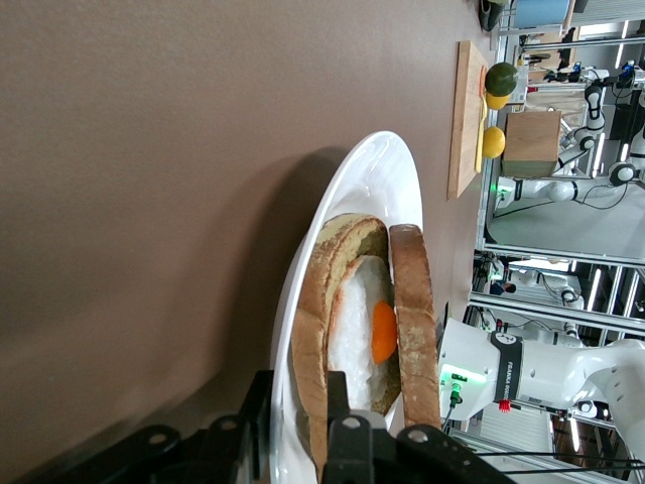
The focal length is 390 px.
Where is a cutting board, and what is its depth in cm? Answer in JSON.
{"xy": [467, 115], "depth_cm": 64.4}
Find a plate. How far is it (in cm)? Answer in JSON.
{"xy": [375, 182], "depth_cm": 23.0}
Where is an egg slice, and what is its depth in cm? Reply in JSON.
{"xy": [364, 320], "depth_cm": 20.3}
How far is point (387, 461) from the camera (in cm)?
10.7
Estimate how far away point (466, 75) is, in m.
0.593
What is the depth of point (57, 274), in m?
0.092
